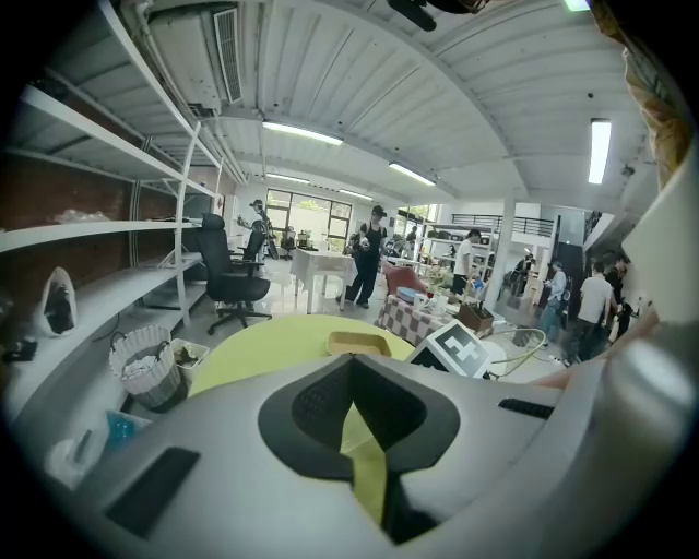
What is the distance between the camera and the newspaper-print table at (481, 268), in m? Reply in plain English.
I can't answer that: there isn't a newspaper-print table in the photo.

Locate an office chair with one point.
(229, 289)

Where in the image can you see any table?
(273, 339)

